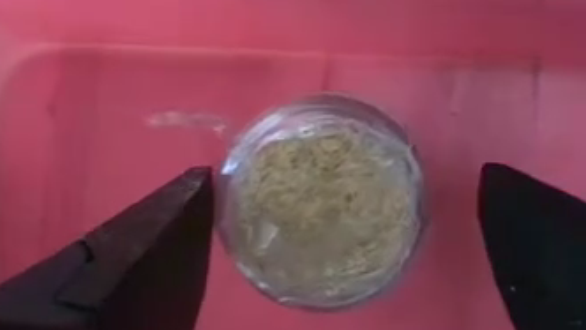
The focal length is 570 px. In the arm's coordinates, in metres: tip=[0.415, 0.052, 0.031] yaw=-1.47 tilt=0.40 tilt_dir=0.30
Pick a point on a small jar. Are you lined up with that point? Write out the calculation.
Small jar: at (320, 187)
Spot straight below the gripper: (348, 188)
Error right in the image ≈ -0.005 m
Error up in the image ≈ 0.001 m
Image right, in the arm's axes = (cos(yaw), sin(yaw)) = (cos(-1.47), sin(-1.47)) = (0.101, -0.995)
Image up, in the arm's axes = (-sin(yaw), cos(yaw)) = (0.995, 0.101)
Move = error right × image right + error up × image up = -0.005 × (0.101, -0.995) + 0.001 × (0.995, 0.101) = (0.000, 0.005) m
Goal = tip + move = (0.415, 0.052) + (0.000, 0.005) = (0.415, 0.057) m
Distance to move = √(0.000² + 0.005²) = 0.005 m
Lined up (within 0.02 m)? 0.005 < 0.02, so yes
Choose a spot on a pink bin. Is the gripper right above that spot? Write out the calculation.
Pink bin: at (82, 76)
Spot straight below the gripper: (348, 188)
Error right in the image ≈ -0.074 m
Error up in the image ≈ 0.024 m
Image right, in the arm's axes = (cos(yaw), sin(yaw)) = (cos(-1.47), sin(-1.47)) = (0.101, -0.995)
Image up, in the arm's axes = (-sin(yaw), cos(yaw)) = (0.995, 0.101)
Move = error right × image right + error up × image up = -0.074 × (0.101, -0.995) + 0.024 × (0.995, 0.101) = (0.016, 0.076) m
Goal = tip + move = (0.415, 0.052) + (0.016, 0.076) = (0.431, 0.128) m
Distance to move = √(0.016² + 0.076²) = 0.078 m
Lined up (within 0.02 m)? 0.078 ≥ 0.02, so no
